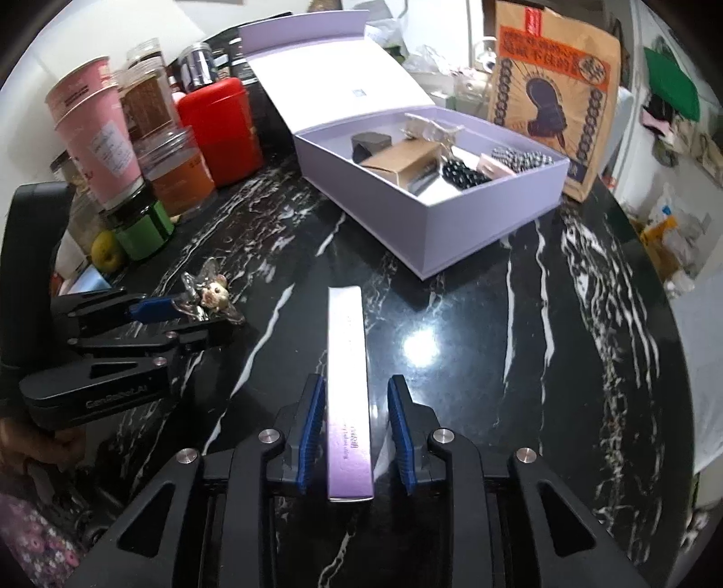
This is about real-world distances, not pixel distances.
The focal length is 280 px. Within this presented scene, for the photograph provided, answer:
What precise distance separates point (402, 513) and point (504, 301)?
14.5 cm

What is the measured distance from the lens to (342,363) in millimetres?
100

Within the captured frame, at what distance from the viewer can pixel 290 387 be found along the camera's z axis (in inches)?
6.03

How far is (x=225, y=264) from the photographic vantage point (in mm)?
229

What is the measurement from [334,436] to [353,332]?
41 mm

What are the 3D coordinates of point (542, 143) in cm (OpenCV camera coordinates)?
(22.4, -19.9, 23.4)

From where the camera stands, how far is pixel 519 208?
0.198 metres

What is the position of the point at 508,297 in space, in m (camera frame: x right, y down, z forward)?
(0.106, -0.008, 0.174)

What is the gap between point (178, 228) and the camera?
293 mm

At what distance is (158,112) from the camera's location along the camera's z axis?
206 mm

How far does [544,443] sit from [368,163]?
0.821ft

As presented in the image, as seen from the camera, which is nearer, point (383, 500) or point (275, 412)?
point (383, 500)

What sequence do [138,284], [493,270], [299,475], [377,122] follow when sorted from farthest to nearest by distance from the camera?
[377,122] → [138,284] → [493,270] → [299,475]

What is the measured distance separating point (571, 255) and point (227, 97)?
16.62 inches

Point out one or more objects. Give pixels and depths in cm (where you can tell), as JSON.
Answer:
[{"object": "gold box", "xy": [402, 158], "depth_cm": 22.9}, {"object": "long lilac box", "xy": [350, 389], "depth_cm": 9.3}, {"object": "red canister", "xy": [222, 131], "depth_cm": 27.6}, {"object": "brown paper bag", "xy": [556, 95]}, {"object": "open lilac gift box", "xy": [425, 217], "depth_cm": 15.5}]

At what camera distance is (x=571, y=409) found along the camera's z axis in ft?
0.392

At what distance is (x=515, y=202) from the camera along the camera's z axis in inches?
7.46

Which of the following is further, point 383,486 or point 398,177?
point 398,177
